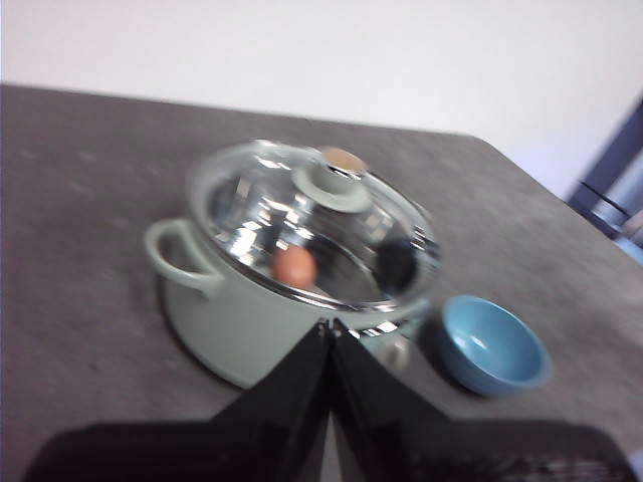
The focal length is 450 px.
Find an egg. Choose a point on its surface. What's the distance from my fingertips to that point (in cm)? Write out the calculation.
Where the fingertips would meet: at (328, 333), depth ≈ 13.3 cm
Egg: at (293, 265), depth ≈ 42.9 cm
Forward = object depth - fingertip depth = 42.9 - 13.3 = 29.6 cm
Right of the fingertips ≈ -3.3 cm
Down from the fingertips ≈ -0.4 cm
Total distance = √(forward² + right² + down²) = √(29.6² + (-3.3)² + (-0.4)²) = 29.8 cm
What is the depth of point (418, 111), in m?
1.086
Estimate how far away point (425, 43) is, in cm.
96.1
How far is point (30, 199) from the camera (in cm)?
50.6
